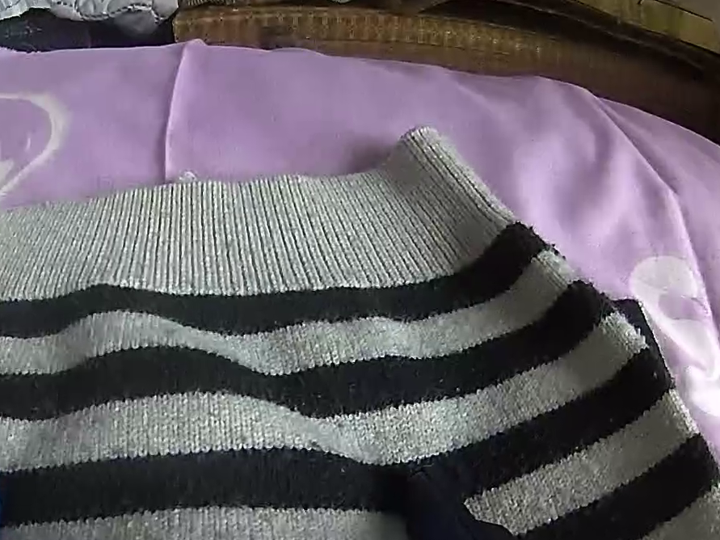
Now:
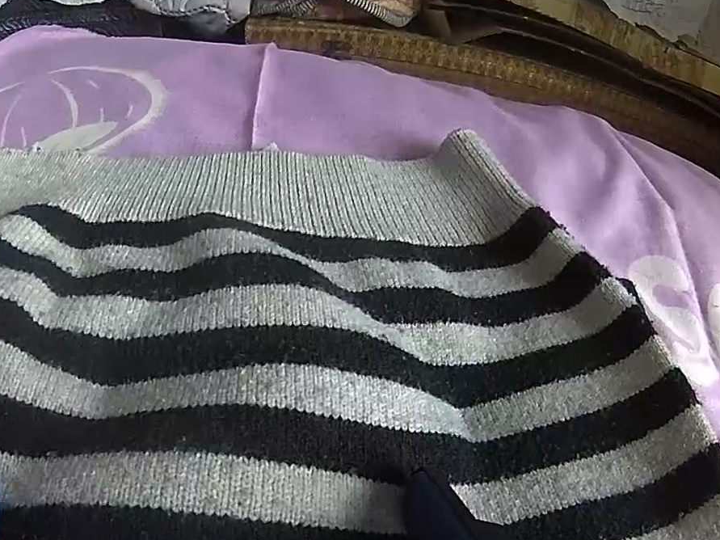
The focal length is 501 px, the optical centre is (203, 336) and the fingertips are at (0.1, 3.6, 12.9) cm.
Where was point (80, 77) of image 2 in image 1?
out of view
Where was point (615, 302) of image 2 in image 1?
[620, 348]
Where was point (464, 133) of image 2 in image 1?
[421, 133]
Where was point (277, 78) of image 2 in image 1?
[196, 82]
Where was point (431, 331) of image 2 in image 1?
[379, 421]
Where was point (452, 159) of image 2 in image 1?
[409, 168]
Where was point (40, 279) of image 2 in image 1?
out of view
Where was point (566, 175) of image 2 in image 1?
[551, 161]
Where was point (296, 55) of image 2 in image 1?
[220, 50]
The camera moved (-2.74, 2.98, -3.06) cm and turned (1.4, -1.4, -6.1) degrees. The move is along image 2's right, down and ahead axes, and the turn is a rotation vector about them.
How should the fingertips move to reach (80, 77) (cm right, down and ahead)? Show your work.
In image 1: out of view, so can't triangulate
Depth ≈ 28.5 cm
Right of the camera ≈ -8.0 cm
Down from the camera ≈ -16.7 cm
From the fingertips = (right, down, depth) - fingertips = (-8.0, -16.7, 28.5) - (0.1, 3.6, 12.9) = (-8.1, -20.3, 15.6) cm
Between the fingers? no
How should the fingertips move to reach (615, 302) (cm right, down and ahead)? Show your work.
In image 1: (620, 348)
Lens distortion: too large to triangulate
Depth ≈ 13.3 cm
Right of the camera ≈ 14.6 cm
Down from the camera ≈ -1.2 cm
From the fingertips = (right, down, depth) - fingertips = (14.6, -1.2, 13.3) - (0.1, 3.6, 12.9) = (14.5, -4.8, 0.4) cm
Between the fingers? no
